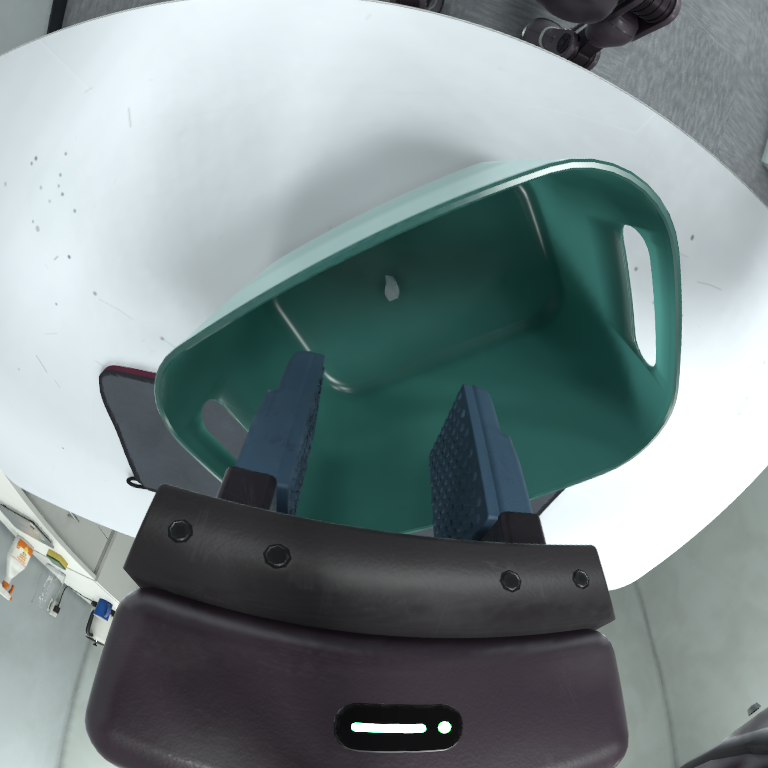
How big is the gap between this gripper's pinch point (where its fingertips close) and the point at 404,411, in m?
0.108

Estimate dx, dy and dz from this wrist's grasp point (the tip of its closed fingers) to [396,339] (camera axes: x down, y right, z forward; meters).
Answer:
(-0.039, 0.009, 0.115)

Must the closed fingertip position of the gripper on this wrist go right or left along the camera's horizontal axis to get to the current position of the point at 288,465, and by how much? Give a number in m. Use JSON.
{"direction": "left", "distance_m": 0.021}

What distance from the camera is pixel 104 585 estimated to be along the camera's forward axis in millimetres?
1069

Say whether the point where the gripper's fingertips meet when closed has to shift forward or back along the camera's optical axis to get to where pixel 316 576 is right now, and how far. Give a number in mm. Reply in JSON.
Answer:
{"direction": "back", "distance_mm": 76}

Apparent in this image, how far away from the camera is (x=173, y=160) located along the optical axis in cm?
17.1

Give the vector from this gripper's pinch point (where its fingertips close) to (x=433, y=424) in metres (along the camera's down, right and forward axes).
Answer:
(0.015, 0.030, 0.088)

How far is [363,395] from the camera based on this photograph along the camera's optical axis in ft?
0.879

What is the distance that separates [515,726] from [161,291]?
0.935ft

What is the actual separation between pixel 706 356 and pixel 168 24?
1.529 feet

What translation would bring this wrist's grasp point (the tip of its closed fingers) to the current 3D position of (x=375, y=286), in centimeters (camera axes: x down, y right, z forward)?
(-6.9, -0.5, 9.2)

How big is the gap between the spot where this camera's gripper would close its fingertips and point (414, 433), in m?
0.094

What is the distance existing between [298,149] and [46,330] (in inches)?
11.34

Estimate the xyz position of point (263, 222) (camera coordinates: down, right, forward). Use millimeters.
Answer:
(-96, -72, 199)

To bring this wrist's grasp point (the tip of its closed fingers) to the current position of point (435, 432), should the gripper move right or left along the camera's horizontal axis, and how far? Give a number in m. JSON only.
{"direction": "right", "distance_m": 0.030}

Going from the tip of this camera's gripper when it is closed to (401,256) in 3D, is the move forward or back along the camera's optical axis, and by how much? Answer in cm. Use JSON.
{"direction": "forward", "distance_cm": 7.9}

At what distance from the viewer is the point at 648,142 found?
0.497ft

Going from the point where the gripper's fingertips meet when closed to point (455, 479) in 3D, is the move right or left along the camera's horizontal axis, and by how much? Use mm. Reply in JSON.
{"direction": "right", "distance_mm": 22}

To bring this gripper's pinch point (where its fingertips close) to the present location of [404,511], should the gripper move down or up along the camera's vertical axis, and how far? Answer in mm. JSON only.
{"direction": "down", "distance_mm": 57}

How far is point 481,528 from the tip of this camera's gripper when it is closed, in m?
0.059
